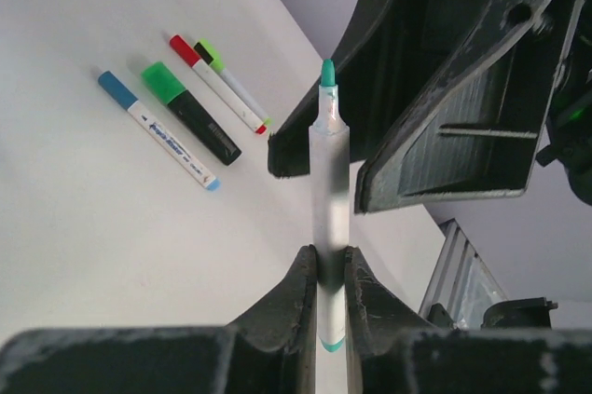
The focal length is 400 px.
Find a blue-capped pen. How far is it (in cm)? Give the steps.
Location: (158, 129)
Edge pixels: (101, 74), (215, 188)
Apparent size = √((215 − 101)² + (188 − 74)²) = 161 px
Real size ≈ 12.3 cm
Depth = focal length × real size / apparent size = 400 × 12.3 / 161 = 30.6 cm
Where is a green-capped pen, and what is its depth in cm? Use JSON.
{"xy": [240, 85], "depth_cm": 42.0}
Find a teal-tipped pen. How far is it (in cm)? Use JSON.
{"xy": [329, 198], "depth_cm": 13.0}
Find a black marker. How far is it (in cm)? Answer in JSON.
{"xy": [193, 116], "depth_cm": 35.0}
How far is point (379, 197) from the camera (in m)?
0.12
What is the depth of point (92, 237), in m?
0.26
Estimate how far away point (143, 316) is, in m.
0.26
